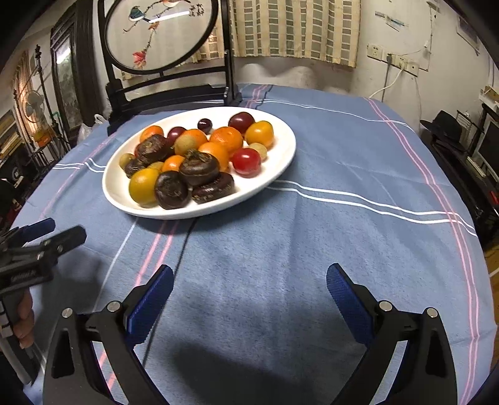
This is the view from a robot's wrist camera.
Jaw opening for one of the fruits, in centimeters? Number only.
3.4
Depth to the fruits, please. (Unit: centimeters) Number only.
16.2
